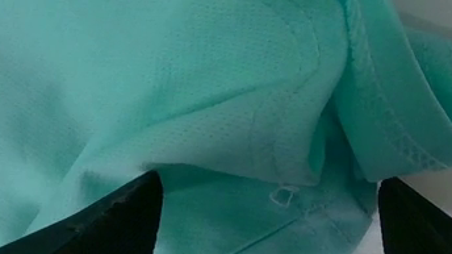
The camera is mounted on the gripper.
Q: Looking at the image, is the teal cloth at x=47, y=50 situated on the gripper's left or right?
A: Left
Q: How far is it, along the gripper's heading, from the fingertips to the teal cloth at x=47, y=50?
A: Around 44 mm
